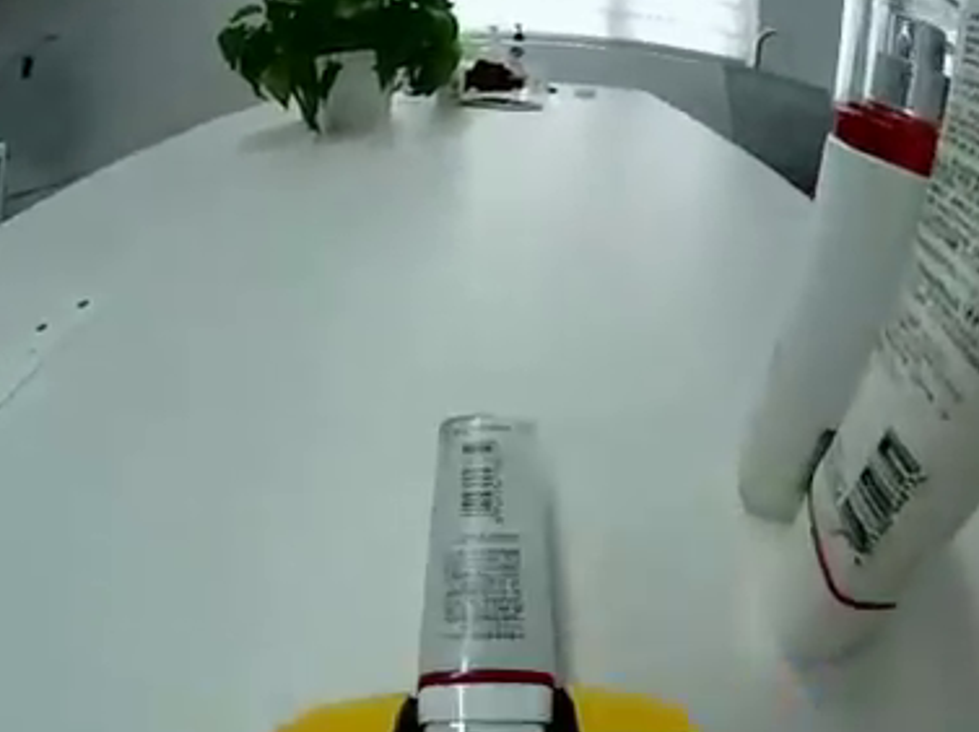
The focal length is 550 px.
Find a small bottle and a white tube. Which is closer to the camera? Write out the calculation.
Small bottle: at (782, 450), depth ≈ 14.6 cm
White tube: at (486, 678), depth ≈ 10.1 cm
Comparison: 10.1 < 14.6
Answer: white tube
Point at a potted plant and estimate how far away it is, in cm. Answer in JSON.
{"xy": [362, 29], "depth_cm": 58.8}
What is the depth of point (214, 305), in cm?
29.1
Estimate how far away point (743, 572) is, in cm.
14.7
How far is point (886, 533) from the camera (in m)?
0.09
